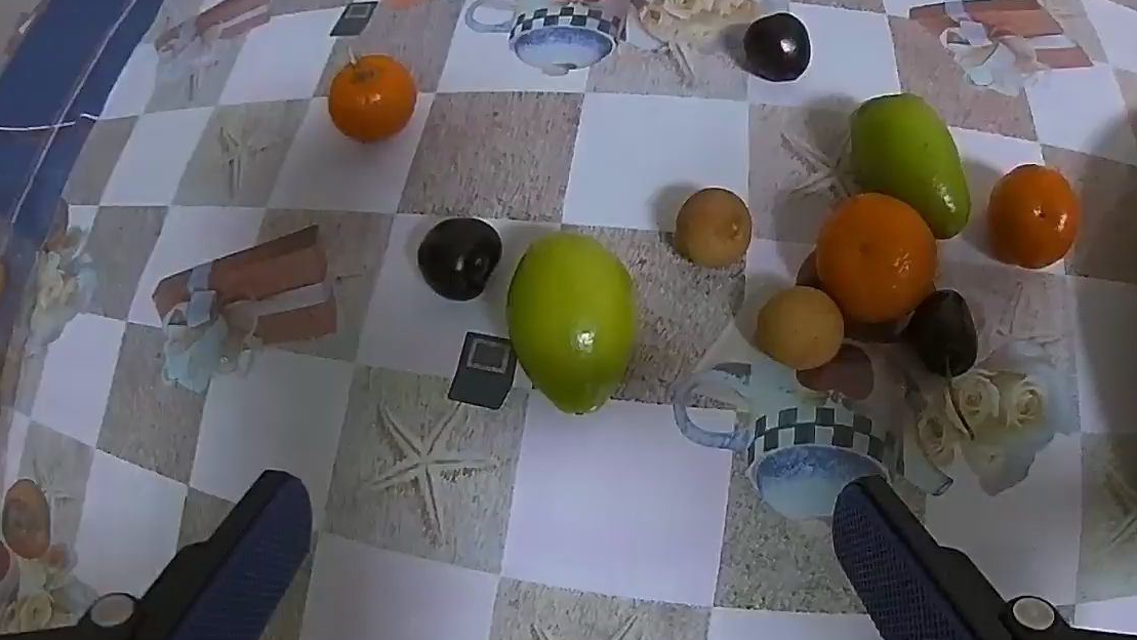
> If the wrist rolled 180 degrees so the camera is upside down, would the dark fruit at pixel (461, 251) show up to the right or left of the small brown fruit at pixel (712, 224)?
Right
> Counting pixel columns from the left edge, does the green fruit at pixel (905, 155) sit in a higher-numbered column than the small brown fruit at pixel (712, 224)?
Yes
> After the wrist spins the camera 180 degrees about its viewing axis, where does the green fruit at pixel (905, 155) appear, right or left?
Left
